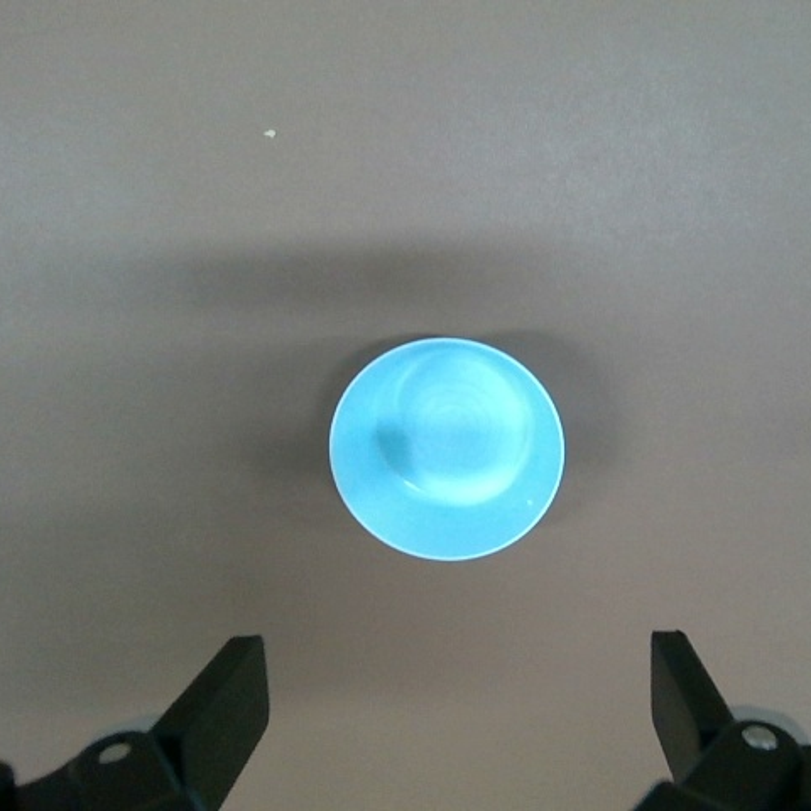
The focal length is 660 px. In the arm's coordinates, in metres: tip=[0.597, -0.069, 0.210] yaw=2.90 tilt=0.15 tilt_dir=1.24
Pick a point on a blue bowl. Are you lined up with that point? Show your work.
Blue bowl: at (448, 446)
Spot straight below the gripper: (484, 413)
Gap right in the image ~ -0.022 m
Gap up in the image ~ -0.020 m
Image right, in the arm's axes = (cos(yaw), sin(yaw)) = (cos(2.90), sin(2.90)) = (-0.971, 0.239)
Image up, in the arm's axes = (-sin(yaw), cos(yaw)) = (-0.239, -0.971)
Move = gap right * image right + gap up * image up = -0.022 * (-0.971, 0.239) + (-0.020) * (-0.239, -0.971) = (0.026, 0.014) m
Target = tip + move = (0.597, -0.069) + (0.026, 0.014) = (0.623, -0.055) m
Length of the move = sqrt(0.026**2 + 0.014**2) = 0.030 m
Lined up (within 0.02 m)? 0.030 >= 0.02, so no
